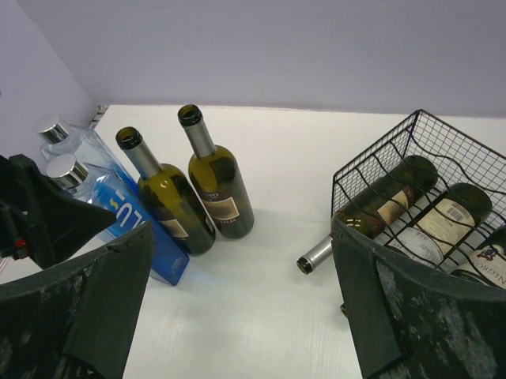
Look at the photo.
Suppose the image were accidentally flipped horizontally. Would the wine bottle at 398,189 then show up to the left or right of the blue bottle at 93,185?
left

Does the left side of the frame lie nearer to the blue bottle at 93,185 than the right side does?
yes

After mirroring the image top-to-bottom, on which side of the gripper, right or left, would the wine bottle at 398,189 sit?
right

